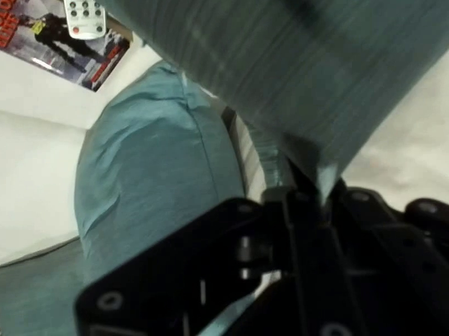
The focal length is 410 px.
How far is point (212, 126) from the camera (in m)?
0.611
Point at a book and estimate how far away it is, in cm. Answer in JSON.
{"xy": [35, 42], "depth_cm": 52.4}
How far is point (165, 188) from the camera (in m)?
0.567
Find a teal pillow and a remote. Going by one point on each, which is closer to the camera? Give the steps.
Teal pillow: pixel (150, 169), depth: about 58.5 cm
Remote: pixel (83, 6), depth: about 49.2 cm
Depths: 49.2 < 58.5
Closer to the camera: remote
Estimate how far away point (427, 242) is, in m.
0.097
